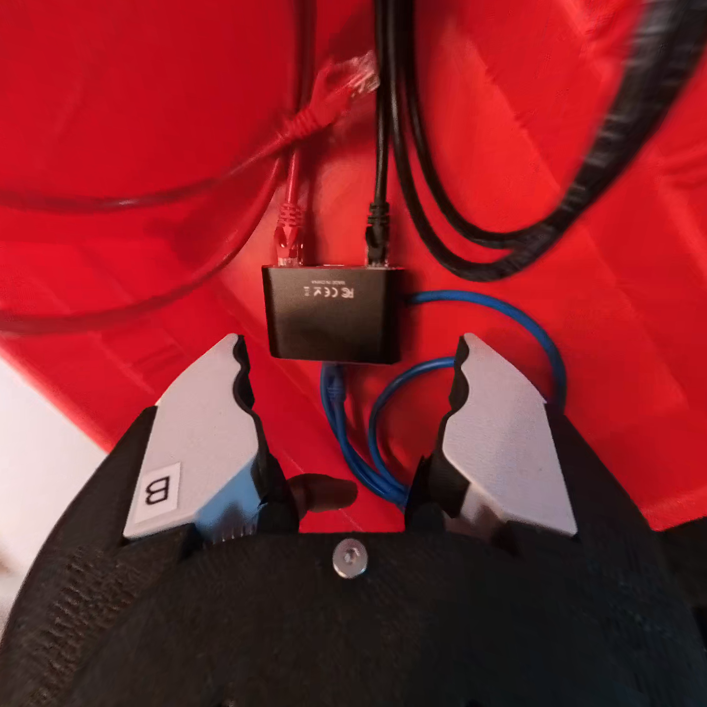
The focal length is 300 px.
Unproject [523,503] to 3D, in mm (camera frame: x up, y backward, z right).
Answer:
(-31, -61, 35)

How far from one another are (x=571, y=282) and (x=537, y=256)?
11.8 cm

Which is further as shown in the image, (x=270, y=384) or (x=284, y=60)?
(x=270, y=384)

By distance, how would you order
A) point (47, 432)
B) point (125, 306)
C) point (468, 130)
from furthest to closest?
point (47, 432)
point (468, 130)
point (125, 306)

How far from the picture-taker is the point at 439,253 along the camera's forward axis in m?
0.122

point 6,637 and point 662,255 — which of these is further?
point 662,255

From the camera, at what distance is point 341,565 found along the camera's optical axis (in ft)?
0.163

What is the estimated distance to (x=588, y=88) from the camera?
0.100 meters

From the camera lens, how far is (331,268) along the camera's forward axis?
148 mm

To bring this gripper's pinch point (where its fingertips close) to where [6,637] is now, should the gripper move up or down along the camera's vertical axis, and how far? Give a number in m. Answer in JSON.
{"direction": "down", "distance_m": 0.052}

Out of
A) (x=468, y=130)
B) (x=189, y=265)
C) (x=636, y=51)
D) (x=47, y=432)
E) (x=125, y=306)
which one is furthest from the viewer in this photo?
(x=47, y=432)

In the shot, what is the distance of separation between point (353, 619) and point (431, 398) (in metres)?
0.158

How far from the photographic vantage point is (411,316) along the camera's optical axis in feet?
0.581

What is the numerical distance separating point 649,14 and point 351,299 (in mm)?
120

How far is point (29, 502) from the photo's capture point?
12.45 inches

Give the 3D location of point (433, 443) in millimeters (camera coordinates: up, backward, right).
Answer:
(-62, -202, 55)

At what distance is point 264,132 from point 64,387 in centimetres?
14.0

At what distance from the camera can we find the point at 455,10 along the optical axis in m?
0.125

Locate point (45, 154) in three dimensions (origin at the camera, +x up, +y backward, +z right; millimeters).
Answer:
(67, -101, -104)

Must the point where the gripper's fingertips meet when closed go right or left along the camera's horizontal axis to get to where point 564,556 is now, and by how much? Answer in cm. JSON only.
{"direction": "right", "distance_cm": 3.8}

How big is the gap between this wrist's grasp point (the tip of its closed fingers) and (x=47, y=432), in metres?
0.319

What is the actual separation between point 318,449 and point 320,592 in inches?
5.92

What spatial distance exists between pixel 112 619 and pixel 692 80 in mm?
170

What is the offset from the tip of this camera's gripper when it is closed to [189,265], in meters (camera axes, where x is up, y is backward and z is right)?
(0.046, -0.043, -0.102)

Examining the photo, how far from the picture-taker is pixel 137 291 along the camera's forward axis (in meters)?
0.150

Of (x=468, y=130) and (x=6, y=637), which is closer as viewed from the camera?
(x=6, y=637)

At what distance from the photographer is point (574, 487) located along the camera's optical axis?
64mm
